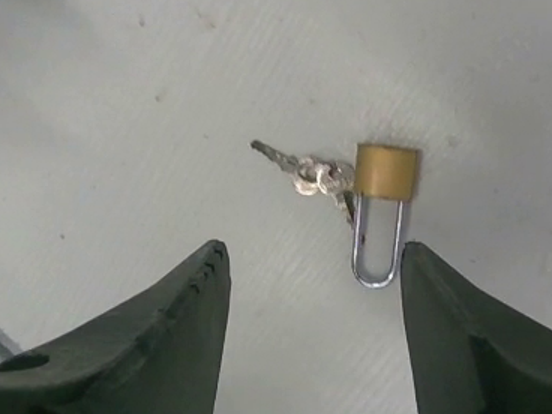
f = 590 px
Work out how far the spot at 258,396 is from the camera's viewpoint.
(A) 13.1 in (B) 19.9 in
(A)

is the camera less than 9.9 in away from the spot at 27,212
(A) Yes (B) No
(B)

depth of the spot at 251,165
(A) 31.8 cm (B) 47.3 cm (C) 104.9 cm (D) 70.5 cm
(A)

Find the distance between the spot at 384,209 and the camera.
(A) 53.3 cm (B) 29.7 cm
(B)

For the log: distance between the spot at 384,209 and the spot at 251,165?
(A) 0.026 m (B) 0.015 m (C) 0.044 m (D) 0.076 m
(D)

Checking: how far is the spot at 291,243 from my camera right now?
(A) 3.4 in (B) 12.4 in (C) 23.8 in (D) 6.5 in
(B)

